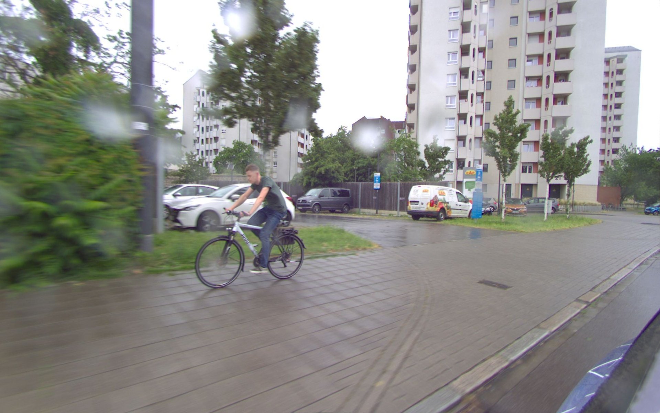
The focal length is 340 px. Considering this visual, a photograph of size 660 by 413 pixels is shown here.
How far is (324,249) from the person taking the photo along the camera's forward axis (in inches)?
307

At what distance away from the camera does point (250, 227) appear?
4.98 meters

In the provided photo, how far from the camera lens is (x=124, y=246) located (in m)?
5.73

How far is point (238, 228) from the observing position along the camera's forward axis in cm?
486

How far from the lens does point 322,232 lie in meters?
10.4

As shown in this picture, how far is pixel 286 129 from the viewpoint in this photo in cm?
869

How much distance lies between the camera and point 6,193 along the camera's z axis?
3.94 meters

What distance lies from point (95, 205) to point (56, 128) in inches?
48.6

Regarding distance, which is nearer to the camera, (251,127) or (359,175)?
(251,127)

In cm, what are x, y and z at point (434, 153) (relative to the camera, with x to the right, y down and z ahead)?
(853, -368, 2674)

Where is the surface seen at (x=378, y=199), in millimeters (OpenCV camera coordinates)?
(4094, -232, 26386)

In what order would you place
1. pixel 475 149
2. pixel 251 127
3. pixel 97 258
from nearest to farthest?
pixel 97 258
pixel 251 127
pixel 475 149

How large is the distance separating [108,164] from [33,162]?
844 mm

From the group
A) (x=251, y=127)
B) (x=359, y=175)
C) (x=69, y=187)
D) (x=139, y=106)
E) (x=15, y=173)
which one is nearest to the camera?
(x=15, y=173)

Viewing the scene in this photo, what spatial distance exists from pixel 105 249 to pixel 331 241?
16.8 ft

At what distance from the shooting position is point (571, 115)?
139 ft

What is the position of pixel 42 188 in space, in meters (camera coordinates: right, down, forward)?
(-3.66, -0.17, 4.41)

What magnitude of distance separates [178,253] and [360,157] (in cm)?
4138

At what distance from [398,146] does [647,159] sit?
38389 mm

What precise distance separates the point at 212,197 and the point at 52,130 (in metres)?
5.61

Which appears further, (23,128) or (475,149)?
(475,149)

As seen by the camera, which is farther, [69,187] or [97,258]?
[97,258]

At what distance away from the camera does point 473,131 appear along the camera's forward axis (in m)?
41.3
